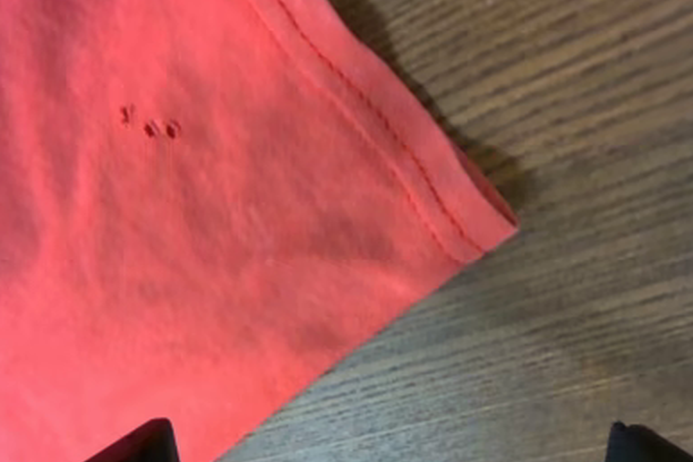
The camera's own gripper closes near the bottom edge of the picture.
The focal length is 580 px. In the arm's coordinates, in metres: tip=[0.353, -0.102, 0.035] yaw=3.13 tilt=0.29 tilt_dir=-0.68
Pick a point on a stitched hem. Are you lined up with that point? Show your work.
Stitched hem: at (459, 208)
Spot straight below the gripper: (450, 336)
Error right in the image ~ 0.001 m
Error up in the image ~ 0.031 m
Image right, in the arm's axes = (cos(yaw), sin(yaw)) = (cos(3.13), sin(3.13)) = (-1.000, 0.012)
Image up, in the arm's axes = (-sin(yaw), cos(yaw)) = (-0.012, -1.000)
Move = error right * image right + error up * image up = 0.001 * (-1.000, 0.012) + 0.031 * (-0.012, -1.000) = (-0.001, -0.031) m
New position = tip + move = (0.353, -0.102) + (-0.001, -0.031) = (0.352, -0.133) m
Length of the move = sqrt((-0.001)**2 + (-0.031)**2) = 0.031 m
Lined up (within 0.02 m)? 0.031 >= 0.02, so no
